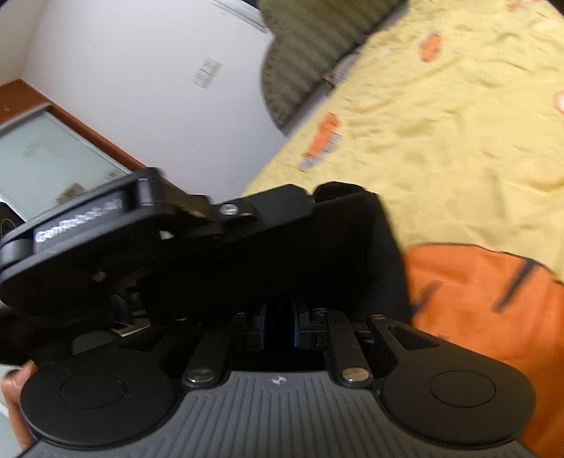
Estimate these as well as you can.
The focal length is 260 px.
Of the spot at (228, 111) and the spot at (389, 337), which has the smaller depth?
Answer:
Going with the spot at (389, 337).
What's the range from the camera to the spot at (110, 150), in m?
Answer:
Roughly 1.419 m.
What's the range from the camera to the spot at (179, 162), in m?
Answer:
The spot at (179, 162) sits about 1.534 m away.
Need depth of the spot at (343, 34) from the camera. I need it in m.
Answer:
I'd estimate 0.953 m.
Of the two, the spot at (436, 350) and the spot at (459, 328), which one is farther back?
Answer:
The spot at (459, 328) is the farther one.
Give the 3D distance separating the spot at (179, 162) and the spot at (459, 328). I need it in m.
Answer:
About 1.682 m.
